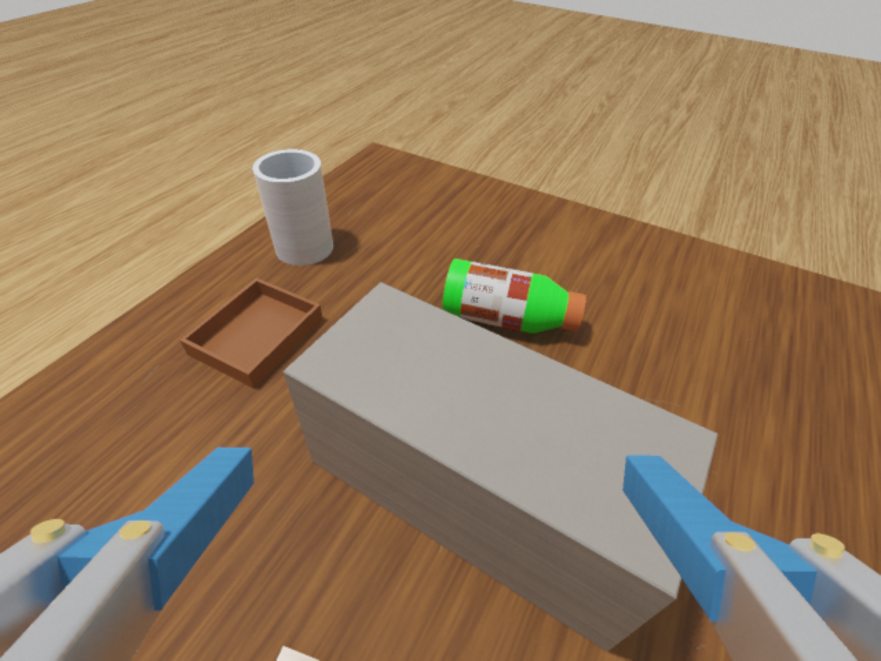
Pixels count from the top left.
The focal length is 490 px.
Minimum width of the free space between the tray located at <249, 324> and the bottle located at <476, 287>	100 millimeters
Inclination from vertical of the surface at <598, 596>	0 deg
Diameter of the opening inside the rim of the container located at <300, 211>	46 millimeters
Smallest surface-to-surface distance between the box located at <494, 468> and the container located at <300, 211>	155 millimeters
